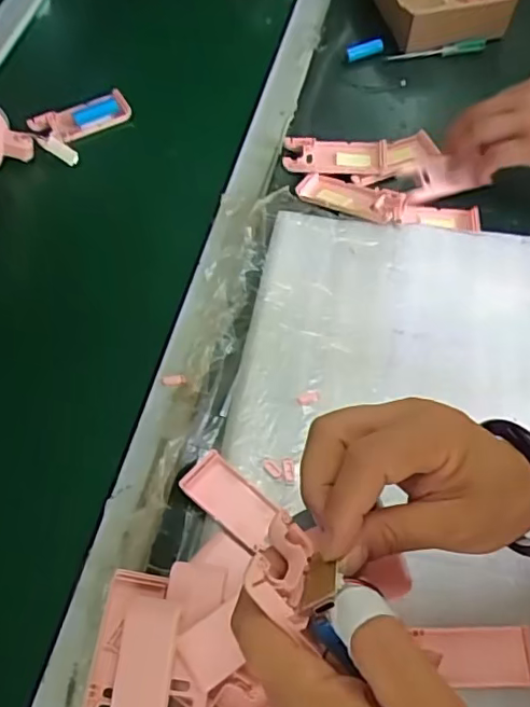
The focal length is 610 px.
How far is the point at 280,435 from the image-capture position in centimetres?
48.8

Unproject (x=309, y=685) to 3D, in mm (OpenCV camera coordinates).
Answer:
(16, 117, 206)

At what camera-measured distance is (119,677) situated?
383 mm

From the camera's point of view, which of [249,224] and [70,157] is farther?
[70,157]

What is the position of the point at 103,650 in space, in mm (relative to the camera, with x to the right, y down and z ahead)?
(-109, 200, 398)

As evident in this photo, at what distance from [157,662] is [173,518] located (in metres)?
0.106

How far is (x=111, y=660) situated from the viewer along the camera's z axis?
0.397m

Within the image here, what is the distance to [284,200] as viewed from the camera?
60.5cm

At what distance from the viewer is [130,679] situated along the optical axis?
381mm

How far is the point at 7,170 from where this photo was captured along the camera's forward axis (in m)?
0.650

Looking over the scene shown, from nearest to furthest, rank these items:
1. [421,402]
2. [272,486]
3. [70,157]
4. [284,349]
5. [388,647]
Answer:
[388,647]
[421,402]
[272,486]
[284,349]
[70,157]

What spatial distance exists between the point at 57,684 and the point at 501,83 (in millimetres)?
824

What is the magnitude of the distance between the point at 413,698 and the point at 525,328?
1.415 feet

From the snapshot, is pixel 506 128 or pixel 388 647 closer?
pixel 388 647

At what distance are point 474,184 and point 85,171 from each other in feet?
1.358

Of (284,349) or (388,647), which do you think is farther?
(284,349)

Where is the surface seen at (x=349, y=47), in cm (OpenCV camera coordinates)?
(9.8, -35.1, 73.1)

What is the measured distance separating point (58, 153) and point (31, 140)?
0.027m

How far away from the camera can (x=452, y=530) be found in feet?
0.826

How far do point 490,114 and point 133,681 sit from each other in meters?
0.560

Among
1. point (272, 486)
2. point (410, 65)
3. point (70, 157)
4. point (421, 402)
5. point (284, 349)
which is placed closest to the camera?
point (421, 402)

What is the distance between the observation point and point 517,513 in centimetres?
26.0

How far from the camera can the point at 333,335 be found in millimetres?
539
